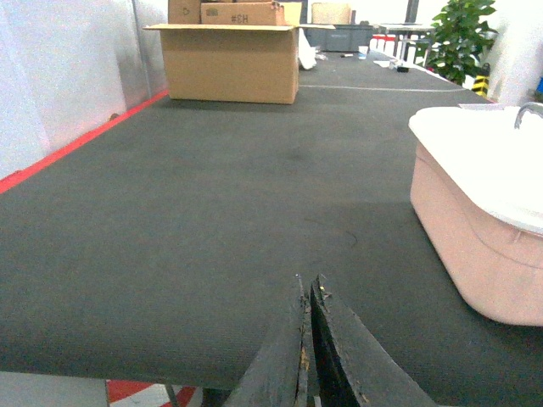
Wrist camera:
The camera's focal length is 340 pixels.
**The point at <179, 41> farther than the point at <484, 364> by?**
approx. 805 millimeters

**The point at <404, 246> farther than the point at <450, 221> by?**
approx. 85 millimeters

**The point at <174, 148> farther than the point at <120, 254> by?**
approx. 359 millimeters

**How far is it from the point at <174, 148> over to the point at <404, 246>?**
approx. 584 millimeters

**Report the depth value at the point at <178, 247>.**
approx. 483 millimeters

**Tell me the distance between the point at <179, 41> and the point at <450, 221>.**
approx. 1085 millimeters

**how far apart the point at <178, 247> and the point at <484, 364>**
approx. 388 millimeters

